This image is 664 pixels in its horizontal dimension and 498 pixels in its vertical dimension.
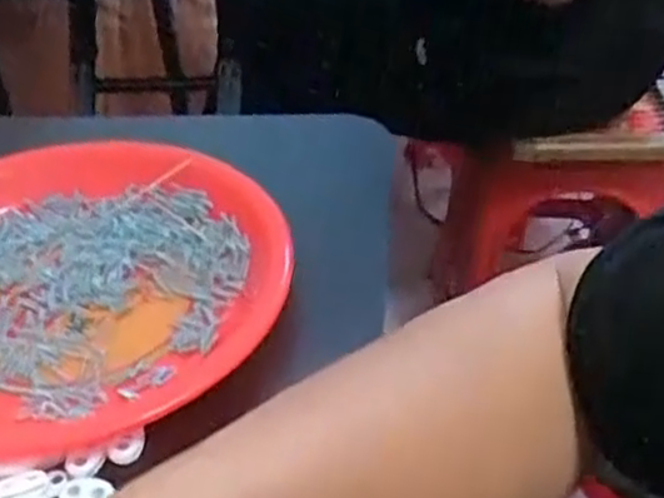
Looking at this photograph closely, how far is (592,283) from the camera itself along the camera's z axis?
330 millimetres

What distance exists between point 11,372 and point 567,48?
2.804 feet

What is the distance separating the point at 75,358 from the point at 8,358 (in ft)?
0.108

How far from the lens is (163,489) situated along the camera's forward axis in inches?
9.81

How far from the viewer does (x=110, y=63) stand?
2.905ft

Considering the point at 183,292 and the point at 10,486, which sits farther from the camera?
the point at 183,292

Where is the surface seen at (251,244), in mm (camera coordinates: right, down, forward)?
(-42, -2, 450)

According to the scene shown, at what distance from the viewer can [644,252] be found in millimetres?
314

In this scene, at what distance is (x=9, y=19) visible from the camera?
0.827 metres

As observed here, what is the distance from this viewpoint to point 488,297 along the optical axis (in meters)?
0.346

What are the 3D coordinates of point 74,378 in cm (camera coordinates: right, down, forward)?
(-12.0, 6.0, 39.6)

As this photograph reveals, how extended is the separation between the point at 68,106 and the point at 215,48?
173 mm

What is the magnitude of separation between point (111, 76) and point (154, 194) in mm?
447

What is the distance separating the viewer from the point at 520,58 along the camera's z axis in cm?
102.2

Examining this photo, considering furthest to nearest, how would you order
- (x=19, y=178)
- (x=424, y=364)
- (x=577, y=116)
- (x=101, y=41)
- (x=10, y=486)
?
1. (x=577, y=116)
2. (x=101, y=41)
3. (x=19, y=178)
4. (x=10, y=486)
5. (x=424, y=364)

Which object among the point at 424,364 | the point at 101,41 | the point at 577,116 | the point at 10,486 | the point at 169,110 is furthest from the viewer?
the point at 577,116

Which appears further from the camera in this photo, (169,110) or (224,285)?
(169,110)

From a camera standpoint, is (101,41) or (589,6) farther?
(589,6)

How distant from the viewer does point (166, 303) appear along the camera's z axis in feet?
1.427

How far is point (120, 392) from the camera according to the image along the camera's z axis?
0.389 meters

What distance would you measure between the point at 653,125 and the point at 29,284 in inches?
36.10

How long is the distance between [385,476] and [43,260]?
264 mm

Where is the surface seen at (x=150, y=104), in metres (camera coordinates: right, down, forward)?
(-0.199, -0.158, 0.945)
